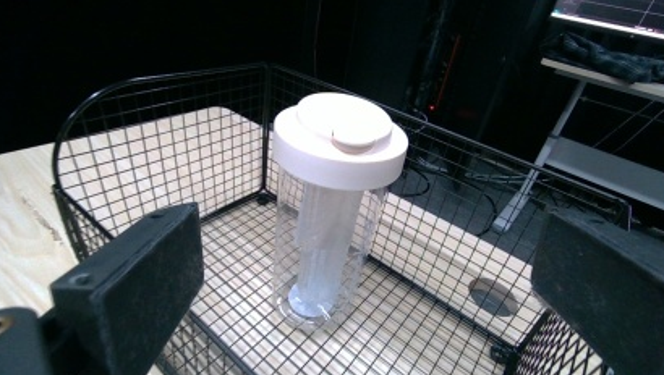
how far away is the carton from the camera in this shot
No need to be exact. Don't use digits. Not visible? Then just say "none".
none
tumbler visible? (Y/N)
Y
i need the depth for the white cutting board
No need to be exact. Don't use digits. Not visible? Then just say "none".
none
